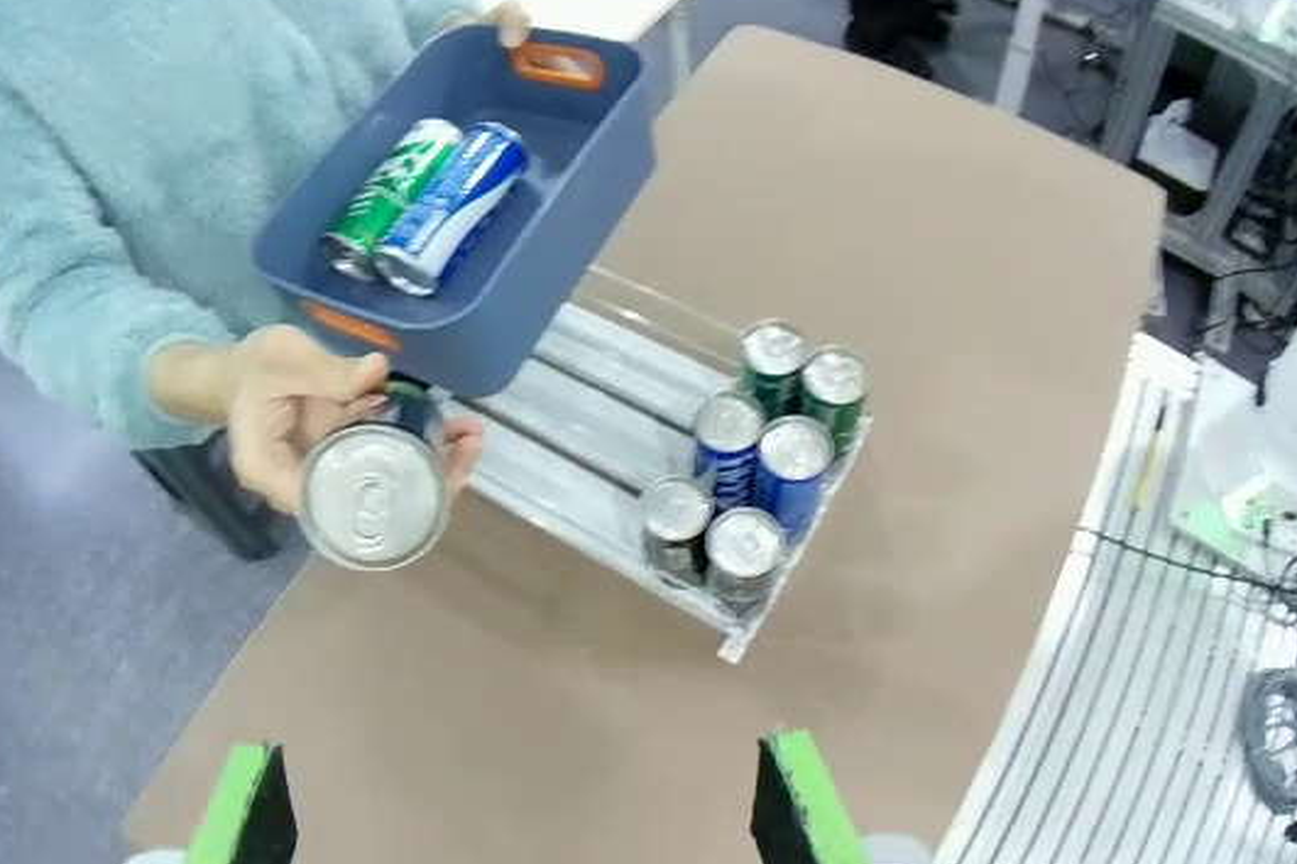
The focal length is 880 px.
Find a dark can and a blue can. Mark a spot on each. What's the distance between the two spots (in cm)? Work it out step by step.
Dark can: at (676, 502), depth ≈ 62.4 cm
Blue can: at (449, 216), depth ≈ 58.5 cm
Offset in the image plane ≈ 25.4 cm
Depth offset = 62.4 - 58.5 = 3.9 cm
Total distance = √(offset in the image plane² + depth offset²) = √(25.4² + 3.9²) = 25.7 cm
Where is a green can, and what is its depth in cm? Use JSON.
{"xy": [427, 148], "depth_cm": 61.4}
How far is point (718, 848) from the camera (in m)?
0.627
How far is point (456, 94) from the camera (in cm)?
67.1
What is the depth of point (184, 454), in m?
1.515
